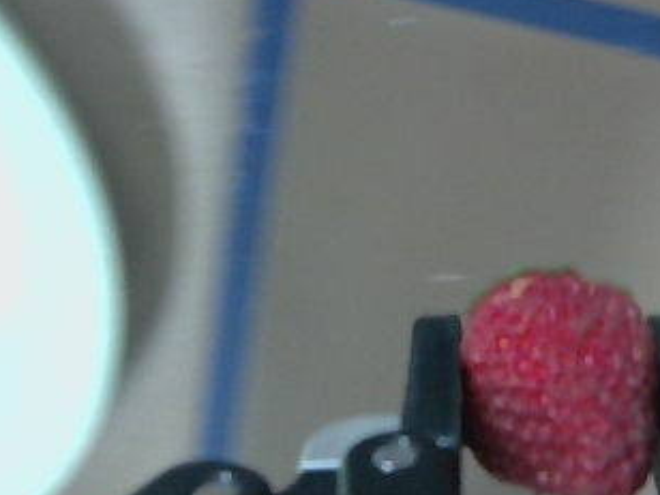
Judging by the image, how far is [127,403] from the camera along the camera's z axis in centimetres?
27.7

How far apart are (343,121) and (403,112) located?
1.4 cm

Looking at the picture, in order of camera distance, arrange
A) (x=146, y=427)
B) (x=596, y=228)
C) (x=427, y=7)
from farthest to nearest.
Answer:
(x=146, y=427) > (x=596, y=228) > (x=427, y=7)

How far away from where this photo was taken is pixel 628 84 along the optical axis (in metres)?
0.215

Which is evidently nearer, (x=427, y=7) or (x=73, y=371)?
(x=427, y=7)

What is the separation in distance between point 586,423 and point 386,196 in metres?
0.115

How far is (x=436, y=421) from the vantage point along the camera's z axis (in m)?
0.126

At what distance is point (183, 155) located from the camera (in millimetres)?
239

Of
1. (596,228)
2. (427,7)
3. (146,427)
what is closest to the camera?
(427,7)

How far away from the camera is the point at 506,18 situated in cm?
21.2

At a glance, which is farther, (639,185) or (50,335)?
(50,335)

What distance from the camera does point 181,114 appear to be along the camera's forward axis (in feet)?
0.767

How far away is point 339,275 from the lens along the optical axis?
0.250 m

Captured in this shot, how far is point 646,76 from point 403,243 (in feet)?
0.230

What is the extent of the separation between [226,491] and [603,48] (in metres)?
0.140

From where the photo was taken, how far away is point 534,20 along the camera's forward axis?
0.693 feet

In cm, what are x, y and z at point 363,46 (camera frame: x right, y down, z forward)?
(0.7, -4.4, 22.0)

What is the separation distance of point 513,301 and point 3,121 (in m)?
0.136

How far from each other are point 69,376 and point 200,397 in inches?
1.42

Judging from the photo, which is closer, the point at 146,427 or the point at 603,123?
the point at 603,123

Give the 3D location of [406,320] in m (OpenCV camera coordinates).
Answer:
(0.019, 0.018, 0.254)

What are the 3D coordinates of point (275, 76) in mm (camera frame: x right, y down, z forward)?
(-12, -38, 226)

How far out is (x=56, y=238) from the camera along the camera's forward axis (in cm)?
23.7
